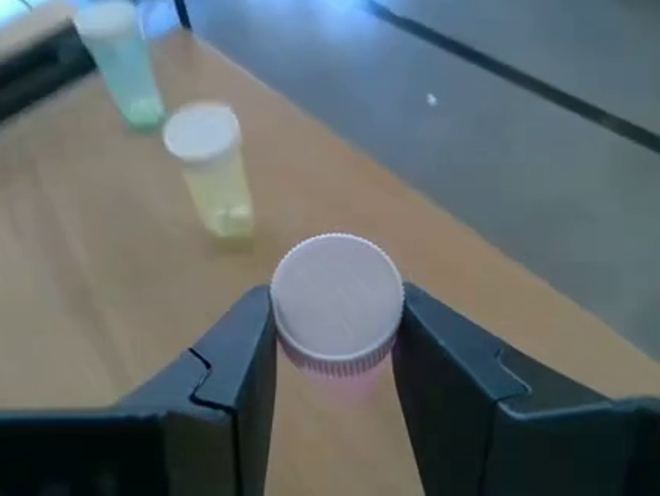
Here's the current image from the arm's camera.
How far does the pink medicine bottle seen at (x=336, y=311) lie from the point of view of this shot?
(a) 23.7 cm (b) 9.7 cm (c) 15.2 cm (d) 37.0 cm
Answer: b
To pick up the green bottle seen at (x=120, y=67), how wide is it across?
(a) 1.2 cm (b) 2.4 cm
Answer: b
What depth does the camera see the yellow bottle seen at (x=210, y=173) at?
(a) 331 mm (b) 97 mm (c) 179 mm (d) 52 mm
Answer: c
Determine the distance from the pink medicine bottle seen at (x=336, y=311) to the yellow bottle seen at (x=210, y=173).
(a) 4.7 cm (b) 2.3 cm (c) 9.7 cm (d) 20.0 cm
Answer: c
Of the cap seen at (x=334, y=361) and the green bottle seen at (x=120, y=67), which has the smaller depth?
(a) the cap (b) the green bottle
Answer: a
